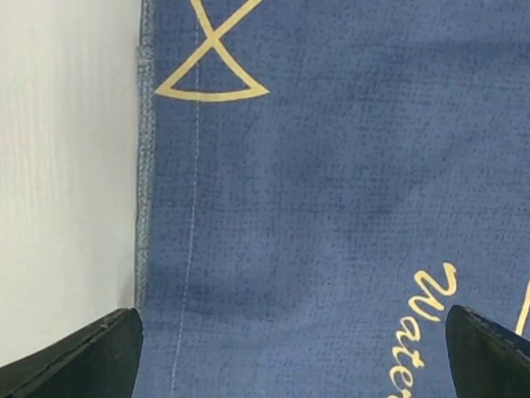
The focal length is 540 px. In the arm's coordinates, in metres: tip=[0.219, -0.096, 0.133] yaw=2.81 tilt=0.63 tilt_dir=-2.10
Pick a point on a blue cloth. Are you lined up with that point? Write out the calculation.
Blue cloth: pixel (467, 114)
Going straight down, the gripper lands at: (262, 233)
Offset right in the picture ~ 0.100 m
Offset up in the picture ~ 0.054 m
Picture right, in the arm's axes = (cos(yaw), sin(yaw)) = (cos(2.81), sin(2.81)) = (-0.946, 0.326)
Picture up, in the arm's axes = (-sin(yaw), cos(yaw)) = (-0.326, -0.946)
Move = offset right * picture right + offset up * picture up = 0.100 * (-0.946, 0.326) + 0.054 * (-0.326, -0.946) = (-0.112, -0.018) m
New position = tip + move = (0.219, -0.096) + (-0.112, -0.018) = (0.107, -0.114) m
Distance to move = sqrt((-0.112)**2 + (-0.018)**2) = 0.113 m
Lined up (within 0.02 m)? 0.113 >= 0.02, so no
